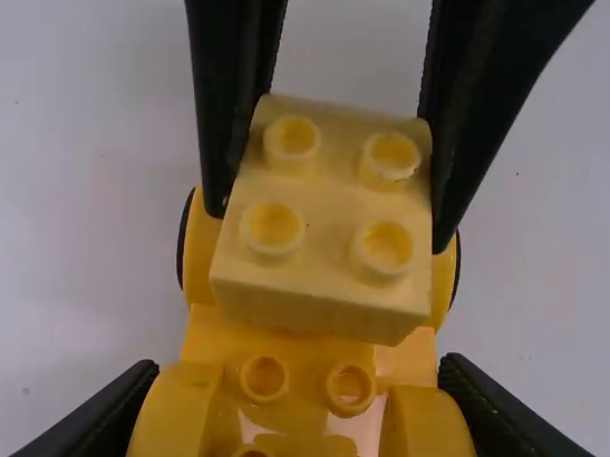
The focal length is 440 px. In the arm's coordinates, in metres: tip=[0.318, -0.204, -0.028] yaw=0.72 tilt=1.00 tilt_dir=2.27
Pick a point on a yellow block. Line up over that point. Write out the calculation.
Yellow block: pixel (322, 252)
Going straight down, the gripper lands at: (298, 381)
Error right in the image ≈ 0.003 m
Error up in the image ≈ 0.014 m
Image right, in the arm's axes = (cos(yaw), sin(yaw)) = (cos(0.72), sin(0.72)) = (0.752, 0.659)
Image up, in the arm's axes = (-sin(yaw), cos(yaw)) = (-0.659, 0.752)
Move = error right · image right + error up · image up = 0.003 · (0.752, 0.659) + 0.014 · (-0.659, 0.752) = (-0.007, 0.013) m
New position = tip + move = (0.318, -0.204) + (-0.007, 0.013) = (0.311, -0.191) m
Distance to move = √((-0.007)² + 0.013²) = 0.015 m
Lined up already (within 0.02 m)? 0.015 < 0.02, so yes
